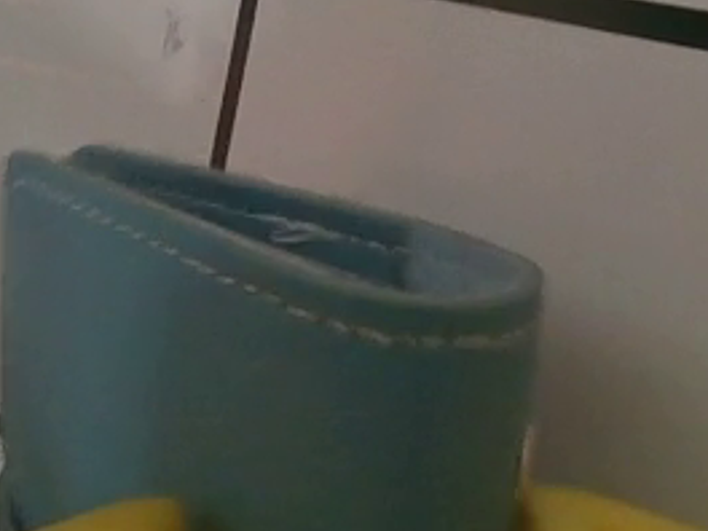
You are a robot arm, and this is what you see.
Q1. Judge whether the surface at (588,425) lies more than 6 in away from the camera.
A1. no

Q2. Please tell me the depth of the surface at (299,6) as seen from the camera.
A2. around 14.7 cm

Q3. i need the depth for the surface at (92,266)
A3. around 10.3 cm

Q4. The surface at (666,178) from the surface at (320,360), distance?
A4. around 4.6 cm

